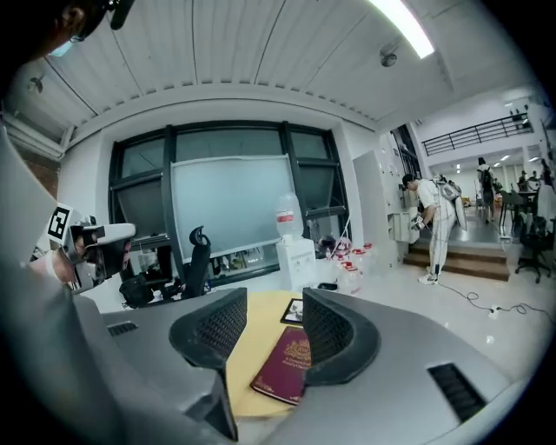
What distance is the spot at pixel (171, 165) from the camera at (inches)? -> Roughly 51.9 in.
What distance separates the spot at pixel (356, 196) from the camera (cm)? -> Roughly 187.3 cm.
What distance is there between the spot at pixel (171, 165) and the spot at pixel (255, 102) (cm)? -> Roughly 132.8 cm.
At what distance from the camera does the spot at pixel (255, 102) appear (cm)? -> Roughly 132.3 cm.
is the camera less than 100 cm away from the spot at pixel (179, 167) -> Nope.
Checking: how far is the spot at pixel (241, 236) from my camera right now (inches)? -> Roughly 65.2 in.
